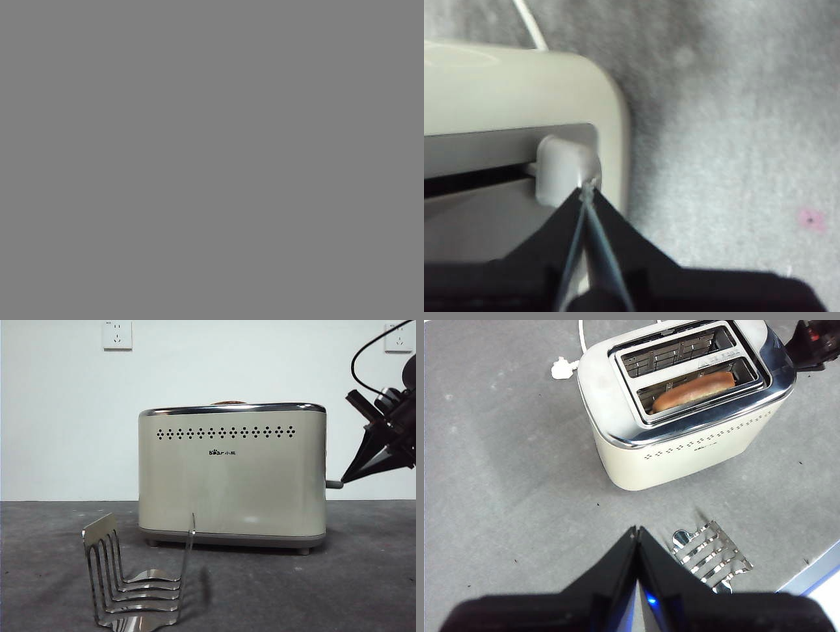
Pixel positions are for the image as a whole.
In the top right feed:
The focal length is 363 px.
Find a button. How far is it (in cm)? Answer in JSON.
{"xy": [563, 171], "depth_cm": 14.4}
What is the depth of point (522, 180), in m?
0.15
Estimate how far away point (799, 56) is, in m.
0.16
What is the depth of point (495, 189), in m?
0.14
